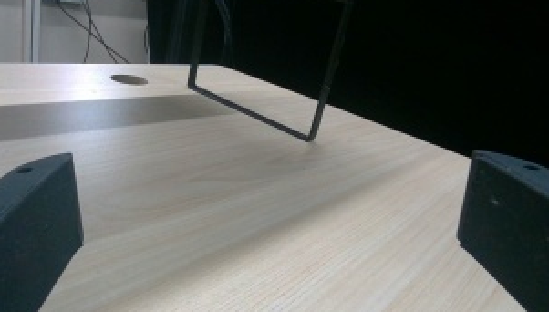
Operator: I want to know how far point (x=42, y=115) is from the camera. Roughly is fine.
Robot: 39 cm
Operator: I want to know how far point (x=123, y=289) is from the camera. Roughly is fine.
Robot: 21 cm
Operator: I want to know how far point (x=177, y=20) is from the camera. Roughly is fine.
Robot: 169 cm
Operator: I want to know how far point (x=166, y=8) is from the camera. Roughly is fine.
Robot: 175 cm
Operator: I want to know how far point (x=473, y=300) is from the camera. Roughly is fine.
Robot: 28 cm
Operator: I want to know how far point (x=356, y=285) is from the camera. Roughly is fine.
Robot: 26 cm
